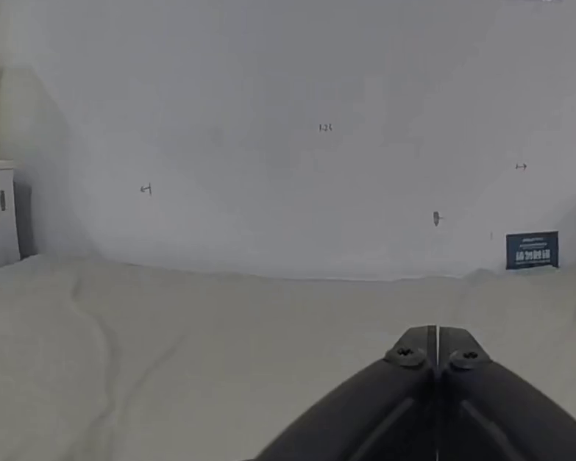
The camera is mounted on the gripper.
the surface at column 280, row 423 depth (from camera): 57.2 centimeters
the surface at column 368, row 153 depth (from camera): 124.8 centimeters
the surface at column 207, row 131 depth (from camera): 137.7 centimeters
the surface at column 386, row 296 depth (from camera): 106.6 centimeters
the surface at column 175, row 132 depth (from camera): 141.1 centimeters
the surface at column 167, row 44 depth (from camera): 137.6 centimeters
